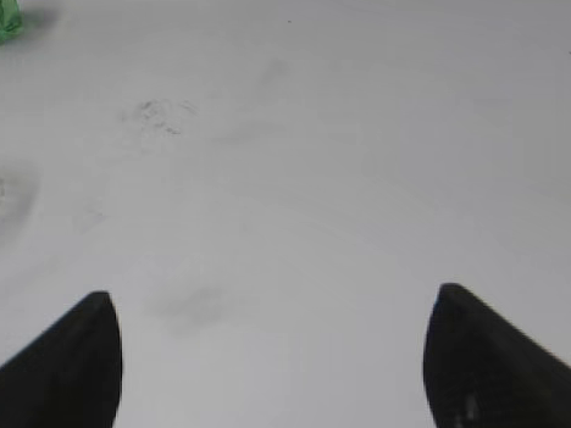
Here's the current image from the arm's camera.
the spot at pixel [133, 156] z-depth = 18.1 inches.
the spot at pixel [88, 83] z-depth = 20.4 inches.
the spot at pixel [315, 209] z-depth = 16.3 inches.
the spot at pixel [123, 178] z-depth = 17.6 inches.
